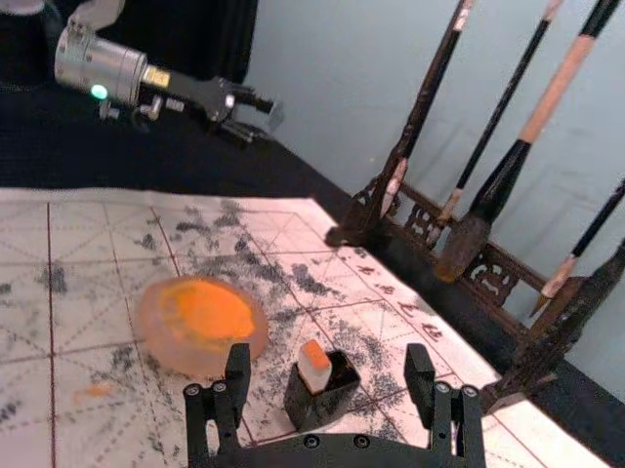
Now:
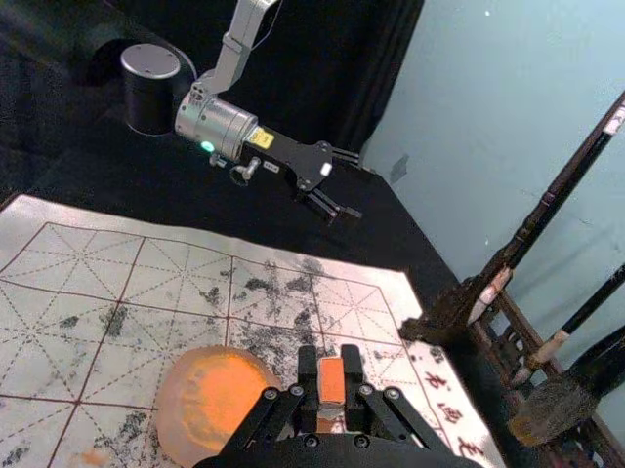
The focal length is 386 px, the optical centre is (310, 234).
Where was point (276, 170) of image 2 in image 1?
[181, 107]
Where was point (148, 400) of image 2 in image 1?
[127, 335]
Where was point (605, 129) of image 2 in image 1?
[455, 27]
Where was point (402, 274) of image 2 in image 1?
[310, 200]
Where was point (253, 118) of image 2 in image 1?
[144, 56]
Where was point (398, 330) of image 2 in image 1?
[324, 240]
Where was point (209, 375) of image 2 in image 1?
[181, 300]
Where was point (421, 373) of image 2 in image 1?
[354, 267]
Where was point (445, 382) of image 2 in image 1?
[374, 269]
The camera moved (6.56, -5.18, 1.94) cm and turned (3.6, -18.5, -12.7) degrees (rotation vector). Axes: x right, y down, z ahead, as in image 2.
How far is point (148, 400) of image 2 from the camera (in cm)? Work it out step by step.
In image 1: (127, 335)
Lens distortion: small
Without the rotation = (127, 335) rotated by (-3.6, 18.5, 12.7) degrees = (243, 324)
Disparity in x = 243 - 148 = 95 px
Pixels from centre = 243 - 310 = -67 px
Depth = (focal length * move right - pixels from centre * move ahead) / disparity = (386 * 6.56 - (-67) * 1.94) / 95 = (2532.16 - (-129.98)) / 95 = 2662.14 / 95 = 28.0 cm
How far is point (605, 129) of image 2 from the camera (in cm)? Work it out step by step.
In image 1: (455, 27)
Lens distortion: small
Without the rotation = (455, 27) rotated by (-3.6, 18.5, 12.7) degrees = (667, 74)
Disparity in x = 667 - 605 = 62 px
Pixels from centre = 667 - 310 = 357 px
Depth = (focal length * move right - pixels from centre * move ahead) / disparity = (386 * 6.56 - 357 * 1.94) / 62 = (2532.16 - 692.58) / 62 = 1839.58 / 62 = 29.7 cm
